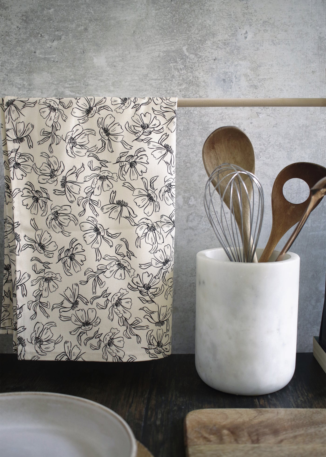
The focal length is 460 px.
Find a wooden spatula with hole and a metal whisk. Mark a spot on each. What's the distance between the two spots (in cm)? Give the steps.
Wooden spatula with hole: at (284, 206), depth ≈ 60.4 cm
Metal whisk: at (237, 210), depth ≈ 59.5 cm
Difference in the image plane ≈ 6.3 cm
Depth difference = 60.4 - 59.5 = 0.9 cm
Total distance = √(difference in the image plane² + depth difference²) = √(6.3² + 0.9²) = 6.4 cm
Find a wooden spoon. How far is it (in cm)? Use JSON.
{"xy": [232, 155], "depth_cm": 58.5}
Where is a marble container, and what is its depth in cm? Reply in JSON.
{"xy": [245, 323], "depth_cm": 54.3}
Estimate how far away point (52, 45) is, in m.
0.681
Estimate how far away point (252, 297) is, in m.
0.539
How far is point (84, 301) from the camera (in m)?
0.585
